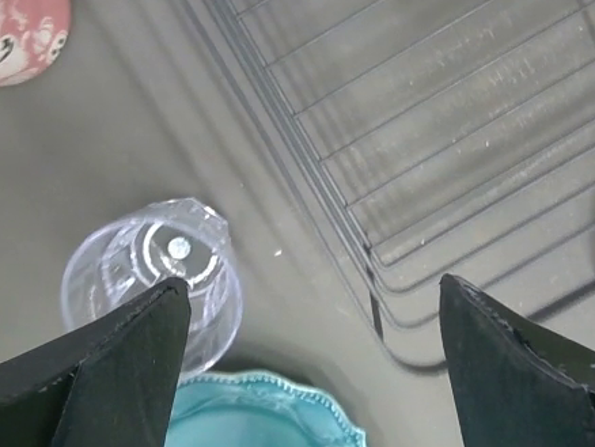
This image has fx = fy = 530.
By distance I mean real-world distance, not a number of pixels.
What is the distance between the point at [465, 127] and the point at [435, 22], measured point to point? No need to be exact.
Answer: 7 centimeters
Quick one: depth of the point at [594, 230]? No need to be exact.
Answer: 35 centimeters
How much distance separates the camera from the point at [465, 127]? No need to be exact.
Answer: 33 centimeters
Estimate the distance between the camera and the point at [461, 291]. No need to be exact.
Answer: 13 centimeters
how far is it the point at [300, 329] to the point at [594, 230]
No need to be exact.
Answer: 21 centimeters
distance camera the point at [300, 329]
No need to be exact.
Answer: 35 centimeters
What's the distance between the point at [35, 280] and the point at [69, 139]? No need to be exact.
Answer: 9 centimeters
